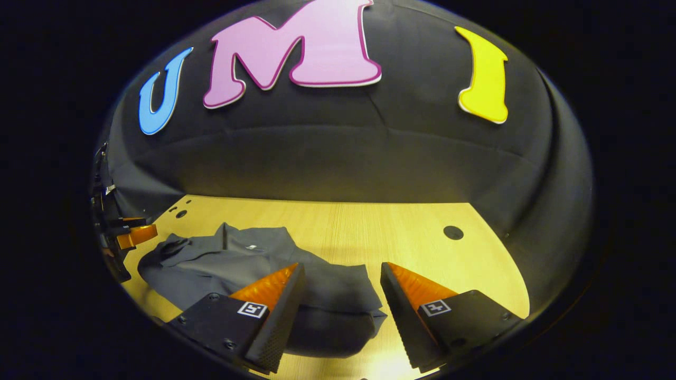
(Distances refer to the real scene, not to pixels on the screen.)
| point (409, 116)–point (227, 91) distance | 36 cm. |
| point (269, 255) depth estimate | 29 cm. |
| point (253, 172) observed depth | 39 cm. |
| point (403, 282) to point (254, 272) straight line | 26 cm. |
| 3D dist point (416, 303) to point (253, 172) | 43 cm. |
